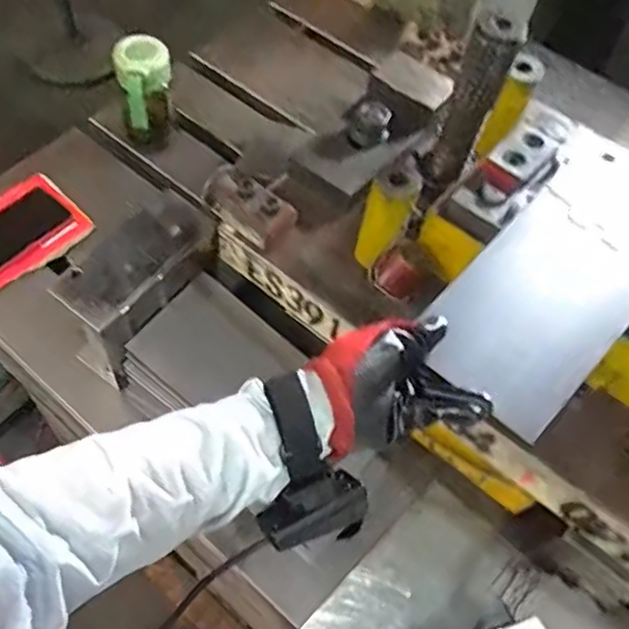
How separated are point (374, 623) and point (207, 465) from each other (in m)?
0.300

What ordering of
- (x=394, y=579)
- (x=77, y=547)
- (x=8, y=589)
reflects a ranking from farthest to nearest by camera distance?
1. (x=394, y=579)
2. (x=77, y=547)
3. (x=8, y=589)

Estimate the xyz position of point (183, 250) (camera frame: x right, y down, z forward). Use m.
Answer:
(-0.131, -0.061, 0.597)

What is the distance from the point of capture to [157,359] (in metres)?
0.634

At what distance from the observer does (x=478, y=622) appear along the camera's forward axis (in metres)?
0.541

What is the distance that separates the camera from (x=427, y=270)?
57.5cm

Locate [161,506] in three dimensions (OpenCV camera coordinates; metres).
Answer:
(-0.087, 0.110, 0.325)

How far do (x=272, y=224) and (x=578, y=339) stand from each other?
283mm

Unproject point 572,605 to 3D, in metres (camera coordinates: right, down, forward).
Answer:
(0.234, 0.267, 0.542)

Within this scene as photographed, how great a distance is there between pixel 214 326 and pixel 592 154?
1.304ft

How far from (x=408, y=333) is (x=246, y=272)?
0.238 metres

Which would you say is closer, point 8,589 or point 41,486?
point 8,589

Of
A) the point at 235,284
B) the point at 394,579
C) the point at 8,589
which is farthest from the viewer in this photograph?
the point at 235,284

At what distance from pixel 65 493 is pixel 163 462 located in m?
0.056

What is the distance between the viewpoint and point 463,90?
0.548m

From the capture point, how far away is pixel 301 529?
1.217 feet

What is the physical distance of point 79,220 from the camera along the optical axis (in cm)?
73.3

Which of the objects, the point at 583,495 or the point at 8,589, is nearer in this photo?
the point at 8,589

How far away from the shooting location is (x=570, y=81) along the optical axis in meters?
1.344

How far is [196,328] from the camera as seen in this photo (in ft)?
2.146

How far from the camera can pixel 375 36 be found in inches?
43.86

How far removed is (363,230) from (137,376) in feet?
0.912

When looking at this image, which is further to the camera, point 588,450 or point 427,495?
point 427,495
